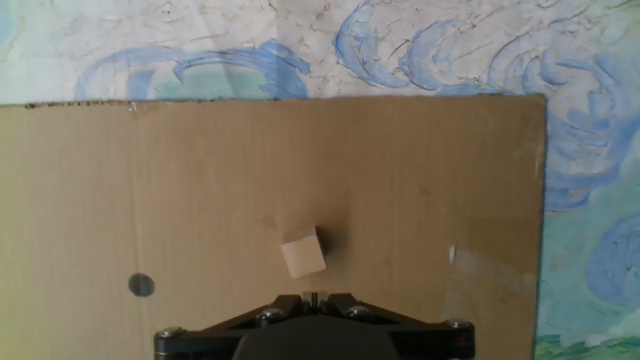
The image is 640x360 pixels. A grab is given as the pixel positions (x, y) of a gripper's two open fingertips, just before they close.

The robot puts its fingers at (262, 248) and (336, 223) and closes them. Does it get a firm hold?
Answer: Yes

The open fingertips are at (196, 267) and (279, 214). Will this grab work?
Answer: No

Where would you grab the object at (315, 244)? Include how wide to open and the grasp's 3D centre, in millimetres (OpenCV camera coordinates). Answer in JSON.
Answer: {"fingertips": [[274, 257], [332, 240]], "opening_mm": 52, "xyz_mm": [-16, 63, 387]}

